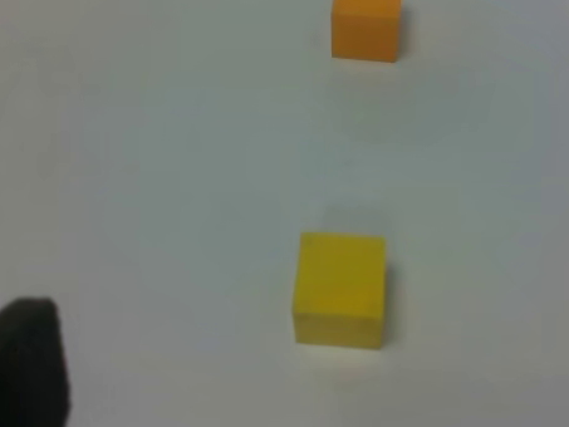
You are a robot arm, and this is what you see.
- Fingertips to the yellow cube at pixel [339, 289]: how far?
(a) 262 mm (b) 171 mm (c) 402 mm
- (b)
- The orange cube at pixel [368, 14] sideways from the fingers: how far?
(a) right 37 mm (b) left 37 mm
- (a)
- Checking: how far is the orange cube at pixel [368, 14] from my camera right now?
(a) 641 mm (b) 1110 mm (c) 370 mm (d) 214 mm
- (c)
